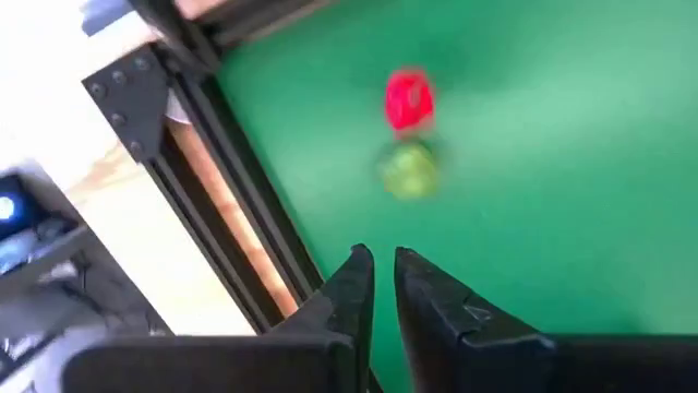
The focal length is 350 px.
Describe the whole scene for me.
A green surface fills most of the view, with a small red object and a small yellow-green object close together on it. Black rails joined by a bolted plate run along the left side, with a pale wooden surface beyond them. The dark jaws of a gripper reach in from the bottom edge.
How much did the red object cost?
Can't tell from the photo.
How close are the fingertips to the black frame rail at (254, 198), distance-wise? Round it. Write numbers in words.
fifteen centimetres
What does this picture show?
It shows a gripper's dark jaws over a green surface that holds a small red object and a small yellow-green one, with black rails along the left side.
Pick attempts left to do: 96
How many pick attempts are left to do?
96 pick attempts
